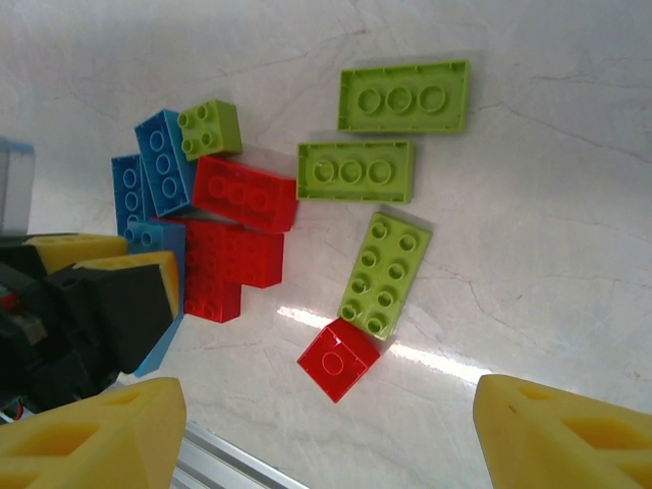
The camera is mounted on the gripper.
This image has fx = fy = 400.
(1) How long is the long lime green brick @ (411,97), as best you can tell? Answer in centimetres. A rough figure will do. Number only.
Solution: 6
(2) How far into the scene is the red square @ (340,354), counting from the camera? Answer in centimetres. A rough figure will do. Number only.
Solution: 21
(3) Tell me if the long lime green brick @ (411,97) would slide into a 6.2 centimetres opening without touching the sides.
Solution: yes
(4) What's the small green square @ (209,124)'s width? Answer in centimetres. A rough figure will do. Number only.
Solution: 4
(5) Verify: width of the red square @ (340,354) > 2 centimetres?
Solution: yes
